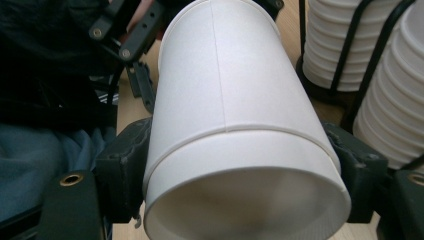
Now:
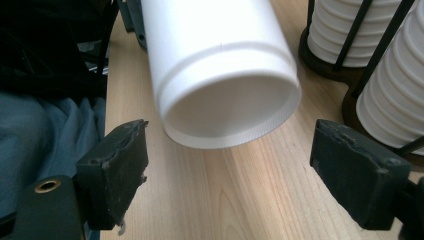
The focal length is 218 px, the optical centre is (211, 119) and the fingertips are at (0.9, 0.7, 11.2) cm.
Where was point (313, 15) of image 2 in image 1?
[305, 46]
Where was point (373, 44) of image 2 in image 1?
[361, 71]
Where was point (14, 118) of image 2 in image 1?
[33, 152]
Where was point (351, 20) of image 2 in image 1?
[339, 51]
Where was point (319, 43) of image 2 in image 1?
[313, 70]
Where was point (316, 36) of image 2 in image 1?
[310, 64]
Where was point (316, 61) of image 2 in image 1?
[313, 87]
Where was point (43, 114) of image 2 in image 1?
[59, 146]
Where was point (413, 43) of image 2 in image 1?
[392, 75]
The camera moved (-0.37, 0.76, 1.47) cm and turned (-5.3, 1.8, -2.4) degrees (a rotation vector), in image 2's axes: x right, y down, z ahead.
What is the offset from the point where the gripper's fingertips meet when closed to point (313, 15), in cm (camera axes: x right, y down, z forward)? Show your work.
Match in image 1: (305, 46)
Lens distortion: small
Corrected for the turn = (305, 46) rotated by (5.3, -1.8, 2.4) degrees = (304, 28)
Parallax in y = 28 − 15 = 13 px
Pixels from centre = 28 − 119 = -91 px
Depth = (focal length × move down − pixels from centre × move ahead) ÷ parallax = (218 × 0.76 − (-91) × 1.47) ÷ 13 = (165.68 − (-133.77)) ÷ 13 = 299.45 ÷ 13 = 23.0 cm
Right of the camera ≈ 10.9 cm
Down from the camera ≈ -11.2 cm
From the fingertips = (right, down, depth) − fingertips = (10.9, -11.2, 23.0) − (0.9, 0.7, 11.2) = (10.0, -11.9, 11.8) cm
Would the fingertips close on that exact spot? no
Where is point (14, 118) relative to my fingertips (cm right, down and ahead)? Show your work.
Match in image 1: (33, 152)
Lens distortion: small
Corrected for the turn = (33, 152) rotated by (5.3, -1.8, 2.4) degrees = (22, 124)
Parallax in x = 22 − 14 = 8 px, too small to triangulate
Depth by eye ≈ 22.4 cm
Right of the camera ≈ -20.5 cm
Down from the camera ≈ -0.1 cm
From the fingertips = (right, down, depth) − fingertips = (-20.5, -0.1, 22.4) − (0.9, 0.7, 11.2) = (-21.4, -0.8, 11.2) cm
Would the fingertips close on that exact spot? no
